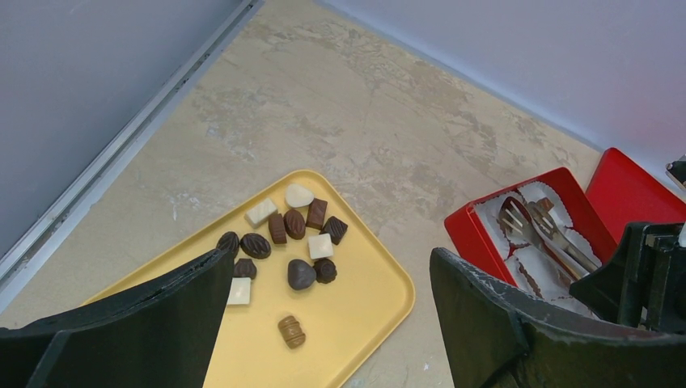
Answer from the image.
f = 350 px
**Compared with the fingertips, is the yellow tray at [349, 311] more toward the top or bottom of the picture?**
bottom

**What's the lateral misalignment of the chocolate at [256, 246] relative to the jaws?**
93 mm to the left

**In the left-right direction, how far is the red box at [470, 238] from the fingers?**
163 mm to the right

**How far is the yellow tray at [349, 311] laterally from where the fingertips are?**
9 mm to the right

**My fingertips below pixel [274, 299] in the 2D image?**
no

